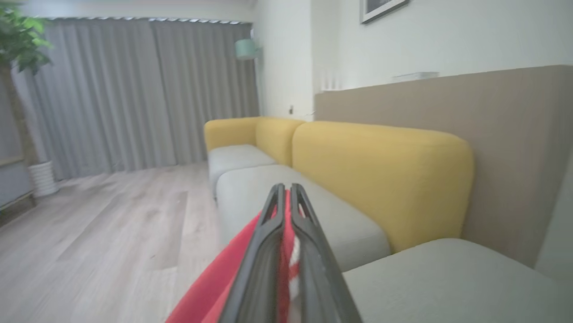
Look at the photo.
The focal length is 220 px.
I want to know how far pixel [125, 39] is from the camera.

2.948 metres

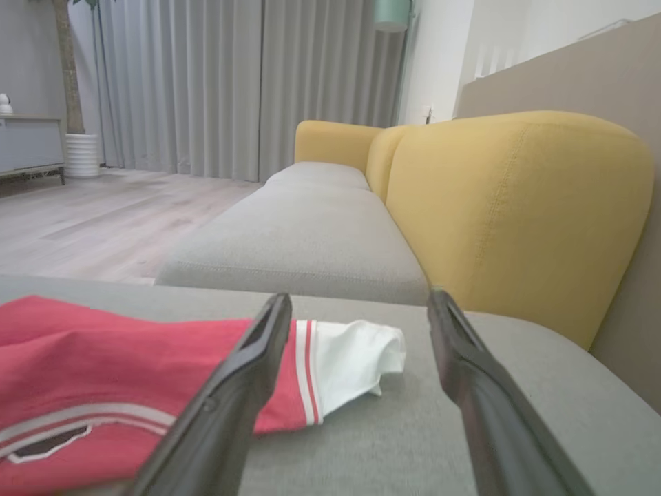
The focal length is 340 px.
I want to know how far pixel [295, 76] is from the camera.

3.619 metres

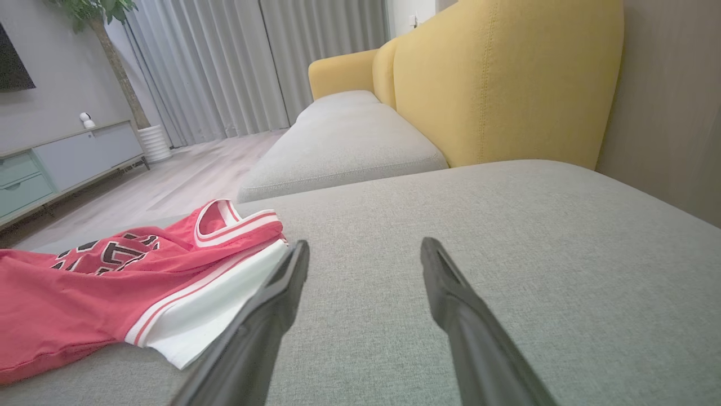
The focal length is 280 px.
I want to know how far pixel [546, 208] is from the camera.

0.321 metres

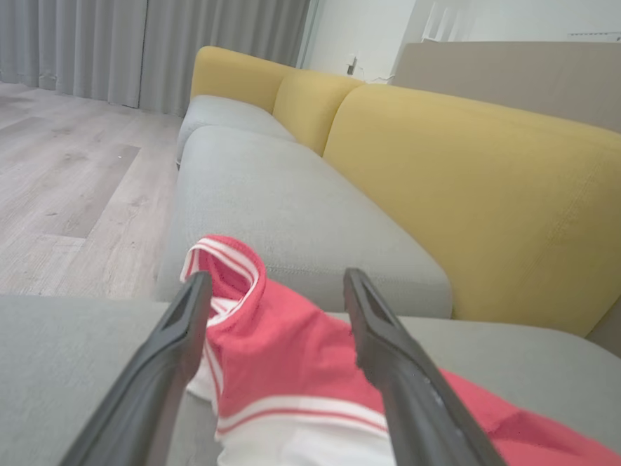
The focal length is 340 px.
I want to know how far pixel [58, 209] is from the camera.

1.155 metres

